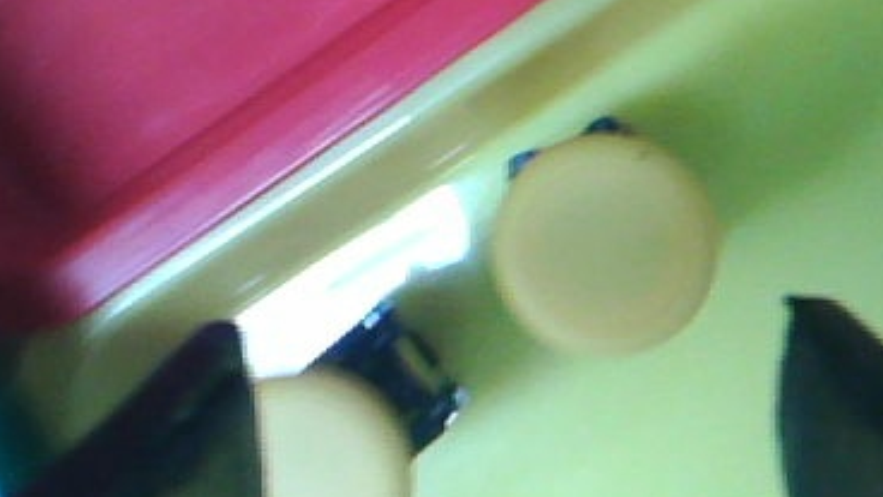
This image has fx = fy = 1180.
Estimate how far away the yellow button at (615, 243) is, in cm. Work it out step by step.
Physical span ~ 3.9 cm
Edge pixels: (493, 243), (718, 243)
Span in the image = 718 - 493 = 225 px
Distance = focal length * physical span / span in the image = 1180 * 3.9 / 225 = 20.5 cm
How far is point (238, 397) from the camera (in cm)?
10.5
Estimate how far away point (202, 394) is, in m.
0.096
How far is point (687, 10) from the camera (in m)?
0.277
